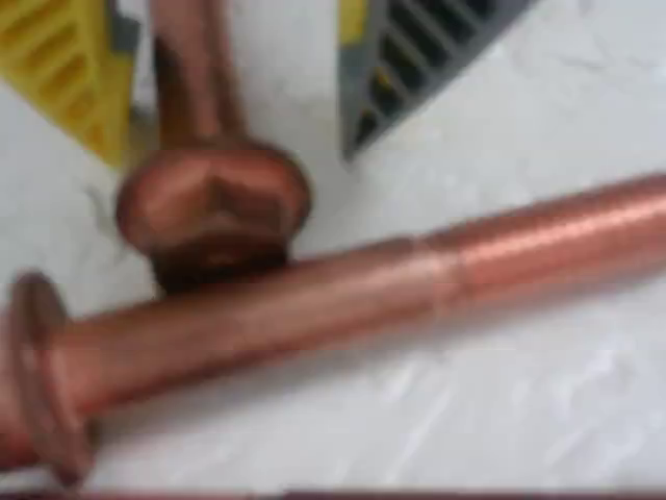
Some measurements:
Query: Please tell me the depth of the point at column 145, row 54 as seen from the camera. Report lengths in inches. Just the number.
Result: 4.9
